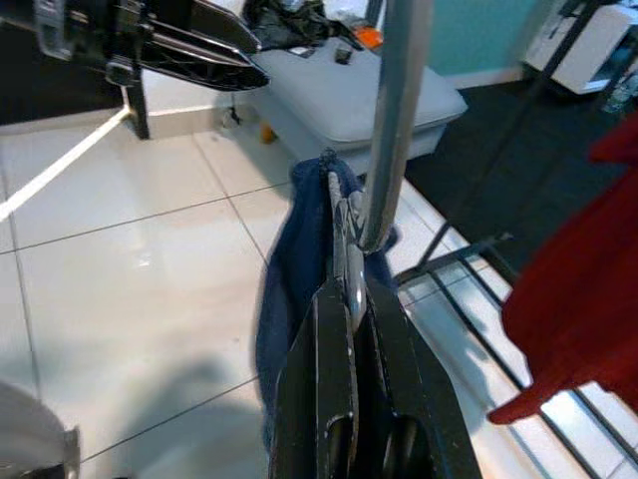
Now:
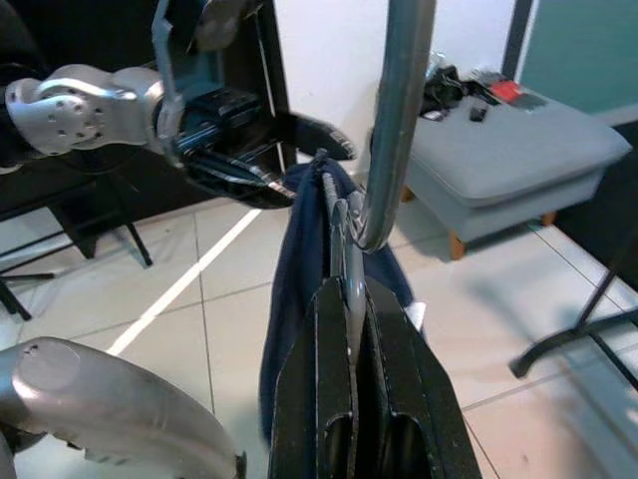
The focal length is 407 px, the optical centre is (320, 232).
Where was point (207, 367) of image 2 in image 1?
[27, 328]
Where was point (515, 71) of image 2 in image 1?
[378, 19]
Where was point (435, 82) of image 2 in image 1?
[302, 15]
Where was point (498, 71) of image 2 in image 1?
[363, 16]
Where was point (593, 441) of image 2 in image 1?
hidden
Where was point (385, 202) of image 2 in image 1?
on the gripper
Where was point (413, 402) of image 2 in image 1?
on the gripper
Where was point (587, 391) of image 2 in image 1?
[422, 321]
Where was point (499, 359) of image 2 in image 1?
hidden
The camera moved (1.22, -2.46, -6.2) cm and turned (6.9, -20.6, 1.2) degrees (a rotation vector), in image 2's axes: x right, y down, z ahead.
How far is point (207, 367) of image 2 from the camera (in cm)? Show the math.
Same point in image 1: (27, 328)
Lens distortion: small
Without the rotation = (27, 328) rotated by (-6.9, 20.6, -1.2) degrees = (206, 366)
Parallax in x = 206 − 207 = -1 px, too small to triangulate
Estimated depth ≈ 102.6 cm
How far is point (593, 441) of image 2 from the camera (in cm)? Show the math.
Same point in image 1: hidden, so can't triangulate
Estimated depth ≈ 84.3 cm
